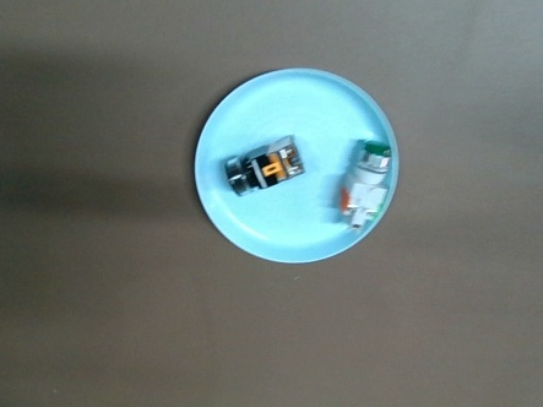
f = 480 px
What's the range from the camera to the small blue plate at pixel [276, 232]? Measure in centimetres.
About 48.0 centimetres
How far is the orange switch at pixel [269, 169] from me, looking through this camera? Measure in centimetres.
About 42.3 centimetres
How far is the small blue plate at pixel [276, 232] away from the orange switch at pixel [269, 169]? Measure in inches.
About 3.2 inches
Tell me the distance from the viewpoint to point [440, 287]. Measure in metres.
About 0.504 metres
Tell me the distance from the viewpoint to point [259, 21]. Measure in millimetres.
About 413 millimetres
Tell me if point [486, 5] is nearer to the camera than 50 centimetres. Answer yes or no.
Yes
